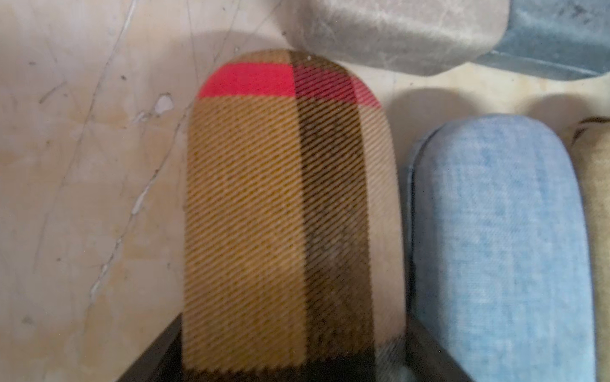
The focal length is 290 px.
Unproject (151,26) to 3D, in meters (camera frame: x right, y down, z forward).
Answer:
(-0.054, -0.054, 0.095)

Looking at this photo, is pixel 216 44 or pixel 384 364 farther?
pixel 216 44

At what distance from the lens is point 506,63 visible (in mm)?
117

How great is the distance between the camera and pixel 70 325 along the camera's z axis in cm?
9.6

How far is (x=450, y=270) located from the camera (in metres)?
0.086

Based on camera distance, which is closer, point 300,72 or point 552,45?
point 300,72

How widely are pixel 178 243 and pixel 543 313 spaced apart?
11.5 centimetres

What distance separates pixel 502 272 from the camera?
0.285ft

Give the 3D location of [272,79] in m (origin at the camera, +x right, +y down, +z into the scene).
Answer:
(-0.008, -0.027, 0.072)

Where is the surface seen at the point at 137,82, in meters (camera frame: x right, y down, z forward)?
(-0.059, -0.036, 0.095)

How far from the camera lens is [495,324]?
0.086m

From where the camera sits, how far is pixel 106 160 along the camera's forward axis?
0.095 m

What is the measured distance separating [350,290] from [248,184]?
0.035 m

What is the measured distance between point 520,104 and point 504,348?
9.5 centimetres

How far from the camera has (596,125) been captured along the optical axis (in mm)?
112

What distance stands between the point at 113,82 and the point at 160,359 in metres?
0.082

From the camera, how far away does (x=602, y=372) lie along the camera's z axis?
101 millimetres

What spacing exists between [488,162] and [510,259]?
0.087 feet

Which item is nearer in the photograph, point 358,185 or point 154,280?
point 358,185

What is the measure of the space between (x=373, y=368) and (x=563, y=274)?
0.212ft

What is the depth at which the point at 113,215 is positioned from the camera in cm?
9.6
